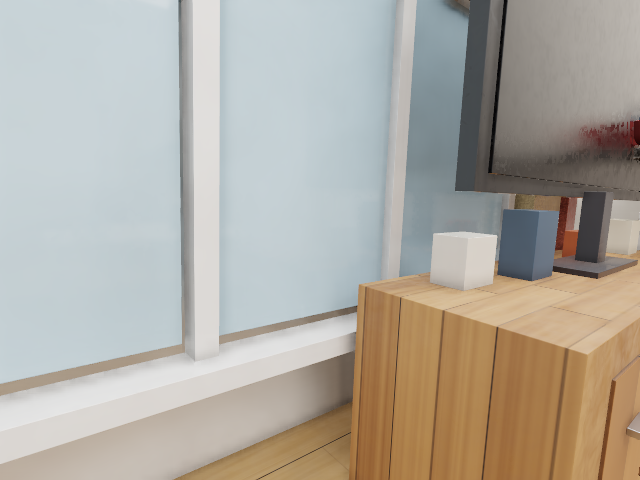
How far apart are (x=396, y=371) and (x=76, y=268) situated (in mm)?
628

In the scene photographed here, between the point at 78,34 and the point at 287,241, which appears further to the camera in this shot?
the point at 287,241

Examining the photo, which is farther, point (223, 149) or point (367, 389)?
point (367, 389)

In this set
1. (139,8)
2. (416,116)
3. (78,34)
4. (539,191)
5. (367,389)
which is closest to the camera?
(78,34)

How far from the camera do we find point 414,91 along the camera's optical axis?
106.6 centimetres

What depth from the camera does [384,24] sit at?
96.2 centimetres

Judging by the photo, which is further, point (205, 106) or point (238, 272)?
point (238, 272)

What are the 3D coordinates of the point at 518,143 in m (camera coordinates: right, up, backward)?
(0.451, 0.219, -0.844)

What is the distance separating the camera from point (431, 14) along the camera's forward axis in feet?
3.513

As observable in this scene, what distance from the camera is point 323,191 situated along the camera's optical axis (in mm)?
905

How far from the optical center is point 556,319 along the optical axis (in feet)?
2.141

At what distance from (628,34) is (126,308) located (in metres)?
1.672

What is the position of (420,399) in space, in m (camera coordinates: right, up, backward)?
(0.199, -0.315, -0.734)

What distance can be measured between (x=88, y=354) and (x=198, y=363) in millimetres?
186

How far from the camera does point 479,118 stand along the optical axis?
2.462 feet

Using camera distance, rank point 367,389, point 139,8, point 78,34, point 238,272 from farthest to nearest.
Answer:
point 367,389 → point 238,272 → point 139,8 → point 78,34

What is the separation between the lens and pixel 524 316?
66.3cm

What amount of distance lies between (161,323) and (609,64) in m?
1.452

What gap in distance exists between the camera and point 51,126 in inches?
22.22

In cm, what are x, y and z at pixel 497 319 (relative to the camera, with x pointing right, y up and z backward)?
(30.6, -13.7, -64.1)

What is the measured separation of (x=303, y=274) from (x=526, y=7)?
76.0cm

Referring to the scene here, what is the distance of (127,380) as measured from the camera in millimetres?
646

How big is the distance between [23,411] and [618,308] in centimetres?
105.2
